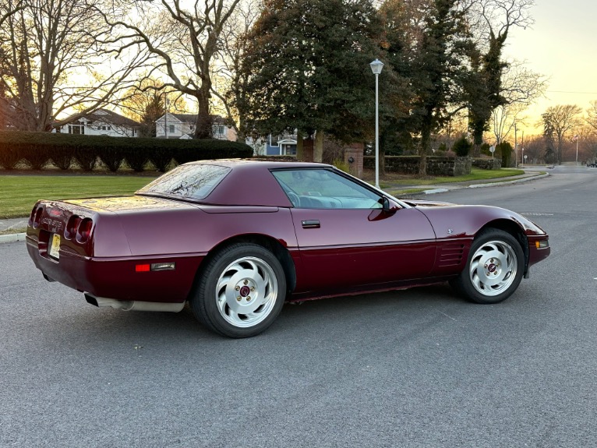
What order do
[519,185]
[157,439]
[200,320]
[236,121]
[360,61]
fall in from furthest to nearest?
[236,121]
[519,185]
[360,61]
[200,320]
[157,439]

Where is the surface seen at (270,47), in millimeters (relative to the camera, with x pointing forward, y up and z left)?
(22984, 7531, 1211)

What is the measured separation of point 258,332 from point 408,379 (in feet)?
4.30

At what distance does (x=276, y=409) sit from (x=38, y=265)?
2.63m

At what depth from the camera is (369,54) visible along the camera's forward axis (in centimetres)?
2277

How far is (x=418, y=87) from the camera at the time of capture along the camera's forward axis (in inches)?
1172

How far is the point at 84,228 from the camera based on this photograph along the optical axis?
12.6 feet

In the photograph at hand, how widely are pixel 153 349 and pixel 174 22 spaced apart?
3260 centimetres

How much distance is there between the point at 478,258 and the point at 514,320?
72 centimetres

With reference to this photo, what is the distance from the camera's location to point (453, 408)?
3.04 metres

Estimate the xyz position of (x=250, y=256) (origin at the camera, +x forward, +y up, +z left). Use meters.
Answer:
(4.15, -0.25, 0.37)

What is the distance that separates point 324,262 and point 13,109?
33.2 meters

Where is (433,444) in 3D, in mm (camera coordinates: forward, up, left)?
(2645, -1080, -662)

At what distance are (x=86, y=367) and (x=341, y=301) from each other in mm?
2560

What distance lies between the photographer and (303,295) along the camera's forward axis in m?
4.53

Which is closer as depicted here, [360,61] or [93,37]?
[360,61]

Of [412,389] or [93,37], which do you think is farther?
[93,37]

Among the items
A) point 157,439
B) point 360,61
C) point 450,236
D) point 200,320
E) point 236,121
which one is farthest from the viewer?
point 236,121

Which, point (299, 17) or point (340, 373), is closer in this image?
point (340, 373)

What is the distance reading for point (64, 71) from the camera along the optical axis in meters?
31.5

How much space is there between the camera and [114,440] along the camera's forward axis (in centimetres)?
265

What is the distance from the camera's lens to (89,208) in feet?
13.3

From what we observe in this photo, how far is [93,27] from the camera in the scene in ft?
97.0
